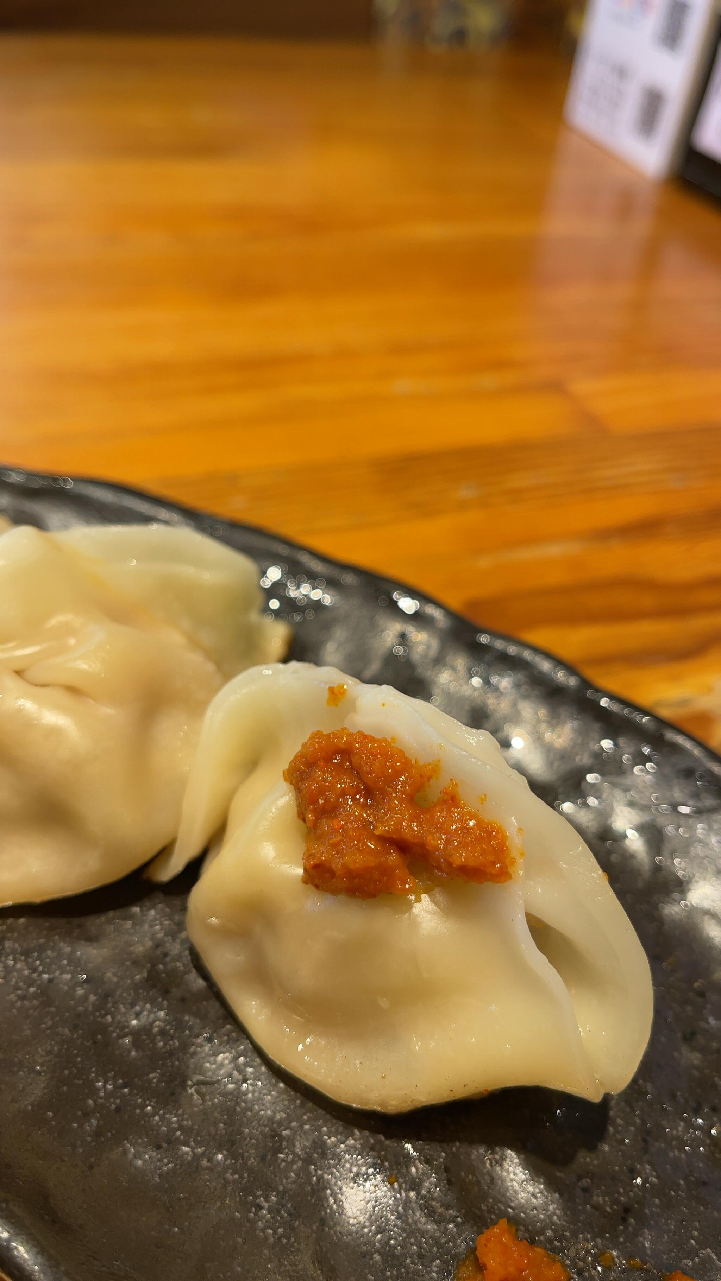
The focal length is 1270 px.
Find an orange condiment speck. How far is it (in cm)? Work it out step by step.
Pixel: (386, 819)
Edge pixels: (284, 775), (509, 875)
Size in the image = sqrt((509 - 284)^2 + (875 - 775)^2) = 246 px
True size ≈ 2.9 cm
Distance = focal length * true size / size in the image = 1270 * 2.9 / 246 = 15.0 cm
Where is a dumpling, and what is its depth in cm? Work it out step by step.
Pixel: (400, 901)
Edge pixels: (200, 735), (624, 1085)
Size in the image = sqrt((624 - 200)^2 + (1085 - 735)^2) = 550 px
True size ≈ 6.7 cm
Distance = focal length * true size / size in the image = 1270 * 6.7 / 550 = 15.5 cm
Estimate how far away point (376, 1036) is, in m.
0.155
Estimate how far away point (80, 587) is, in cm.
18.0
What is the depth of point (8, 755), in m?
0.169
